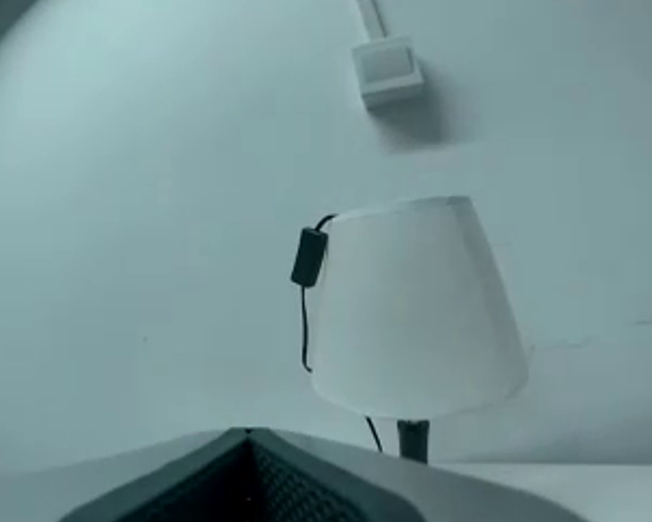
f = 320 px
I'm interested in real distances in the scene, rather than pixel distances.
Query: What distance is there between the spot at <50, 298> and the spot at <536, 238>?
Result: approximately 1.021 m
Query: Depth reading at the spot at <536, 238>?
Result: approximately 0.435 m
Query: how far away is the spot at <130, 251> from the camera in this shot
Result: approximately 0.579 m
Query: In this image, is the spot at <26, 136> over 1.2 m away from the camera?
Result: nope
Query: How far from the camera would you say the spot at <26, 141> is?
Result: approximately 0.670 m
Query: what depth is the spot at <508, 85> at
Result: approximately 0.434 m
